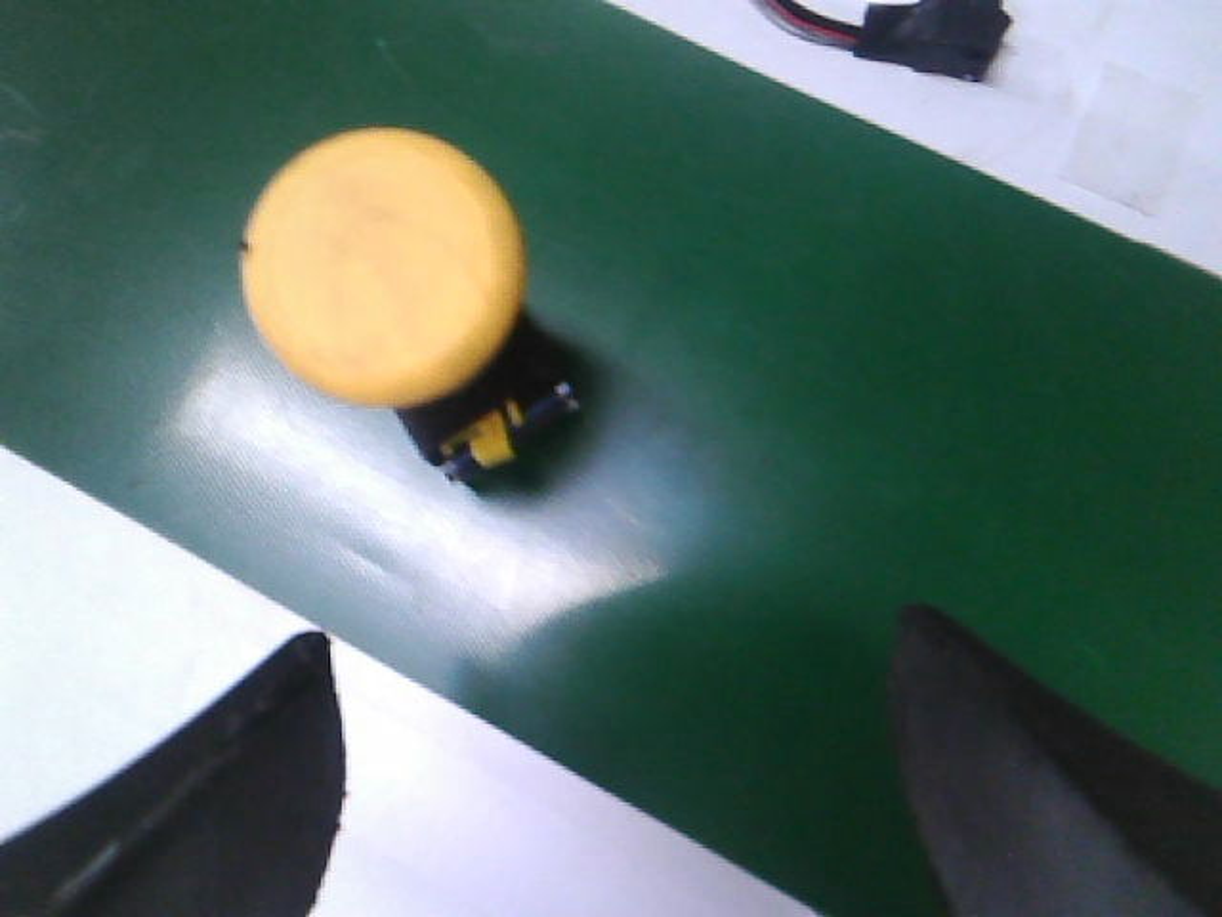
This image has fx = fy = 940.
Prompt: How far should the jaws open to grab the button? Answer in inches.
Response: 1.3

Prompt: What's the distance to the button from the camera position? Answer in inches.
Response: 4.4

